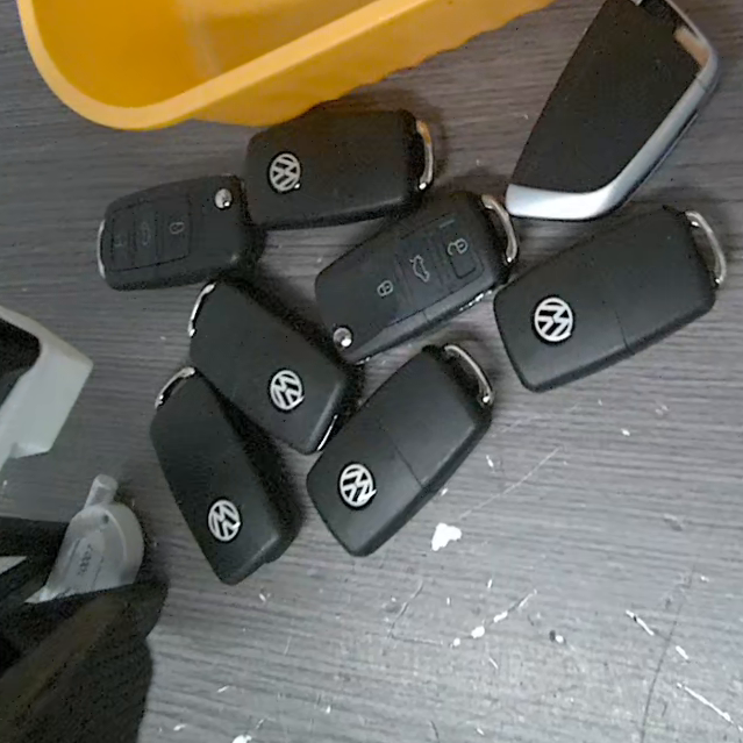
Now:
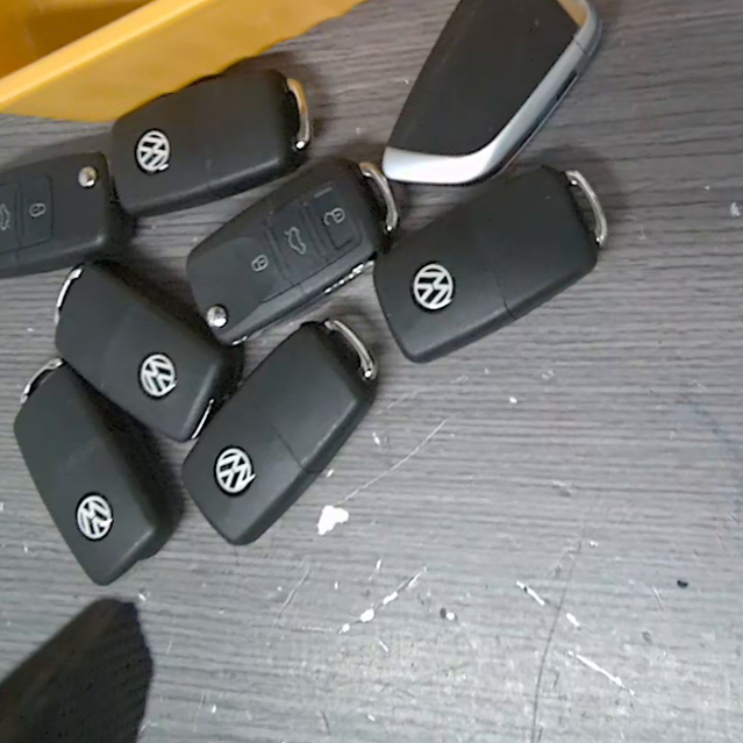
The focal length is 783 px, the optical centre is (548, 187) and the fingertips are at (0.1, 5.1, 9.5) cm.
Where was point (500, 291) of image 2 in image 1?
[619, 327]
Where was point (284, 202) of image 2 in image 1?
[409, 232]
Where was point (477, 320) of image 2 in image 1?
[595, 354]
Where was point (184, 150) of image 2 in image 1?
[314, 174]
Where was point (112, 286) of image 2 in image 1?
[243, 302]
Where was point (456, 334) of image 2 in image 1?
[574, 366]
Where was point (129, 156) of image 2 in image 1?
[262, 176]
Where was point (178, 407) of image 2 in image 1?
[304, 421]
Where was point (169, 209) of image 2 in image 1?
[297, 229]
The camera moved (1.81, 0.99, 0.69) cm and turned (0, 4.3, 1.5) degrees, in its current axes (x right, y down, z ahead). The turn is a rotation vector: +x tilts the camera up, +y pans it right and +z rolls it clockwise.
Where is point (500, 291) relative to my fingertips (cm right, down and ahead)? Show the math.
Same point in image 1: (619, 327)
Lens distortion: small
With the camera's turn undone = (619, 327) rotated by (0, -4.3, -1.5) degrees = (564, 325)
Disparity in x = 564 − 500 = 64 px
Pixels from centre = 564 − 548 = 16 px
Depth = (focal length × move right − pixels from centre × move ahead) ÷ disparity = (783 × 1.81 − 16 × 0.69) ÷ 64 = (1417.23 − 11.04) ÷ 64 = 1406.19 ÷ 64 = 22.0 cm
Right of the camera ≈ -1.3 cm
Down from the camera ≈ 2.7 cm
Offset = (right, down, depth) − fingertips = (-1.3, 2.7, 22.0) − (0.1, 5.1, 9.5) = (-1.4, -2.4, 12.5) cm
If I closed now, would that point be between the fingertips? no
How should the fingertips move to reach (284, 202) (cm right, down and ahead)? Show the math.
Same point in image 1: (409, 232)
Lens distortion: small
With the camera's turn undone = (409, 232) rotated by (0, -4.3, -1.5) degrees = (349, 237)
Disparity in x = 349 − 284 = 65 px
Pixels from centre = 349 − 548 = -199 px
Depth = (focal length × move right − pixels from centre × move ahead) ÷ disparity = (783 × 1.81 − (-199) × 0.69) ÷ 65 = (1417.23 − (-137.31)) ÷ 65 = 1554.54 ÷ 65 = 23.9 cm
Right of the camera = (x − centre x) × depth ÷ focal length = (284 − 548) × 23.9 ÷ 783 = -8.1 cm
Down from the camera = (y − centre y) × depth ÷ focal length = (202 − 187) × 23.9 ÷ 783 = 0.5 cm
Offset = (right, down, depth) − fingertips = (-8.1, 0.5, 23.9) − (0.1, 5.1, 9.5) = (-8.2, -4.6, 14.4) cm
If I closed now, would that point be between the fingertips? no
